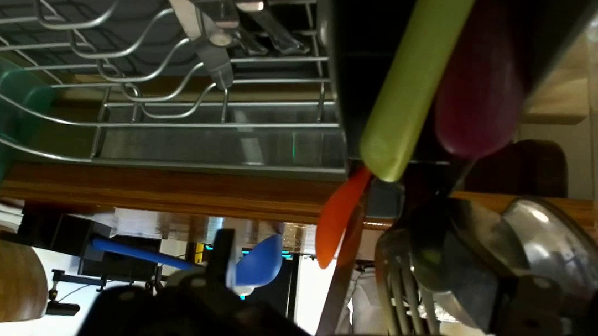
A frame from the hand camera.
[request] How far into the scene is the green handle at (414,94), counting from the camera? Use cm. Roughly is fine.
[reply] I'd estimate 11 cm.
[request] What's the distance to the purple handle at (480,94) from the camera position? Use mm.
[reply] Maybe 106 mm.
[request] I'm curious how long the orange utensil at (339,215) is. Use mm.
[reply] I make the orange utensil at (339,215) about 53 mm.
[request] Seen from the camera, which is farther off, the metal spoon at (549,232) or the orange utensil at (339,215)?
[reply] Probably the orange utensil.
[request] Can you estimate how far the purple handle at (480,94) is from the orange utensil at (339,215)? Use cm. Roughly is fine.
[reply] That's roughly 10 cm.
